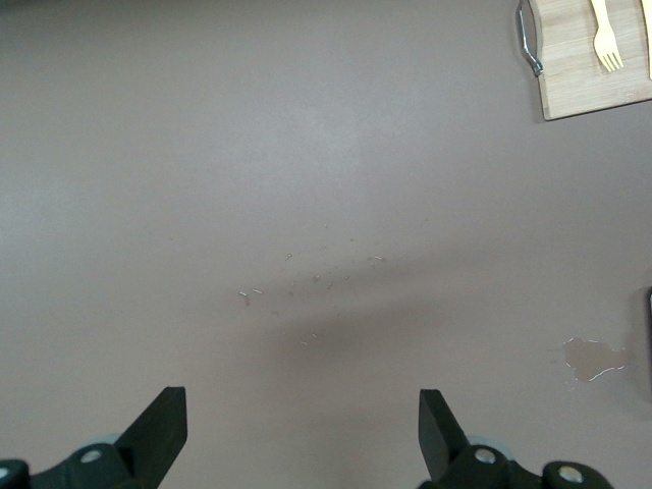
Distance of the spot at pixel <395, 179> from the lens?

0.547 metres

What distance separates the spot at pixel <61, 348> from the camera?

0.590 metres

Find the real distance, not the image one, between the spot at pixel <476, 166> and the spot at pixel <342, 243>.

0.213 metres

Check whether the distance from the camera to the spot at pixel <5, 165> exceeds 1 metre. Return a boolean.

False

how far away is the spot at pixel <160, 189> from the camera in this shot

0.555 metres

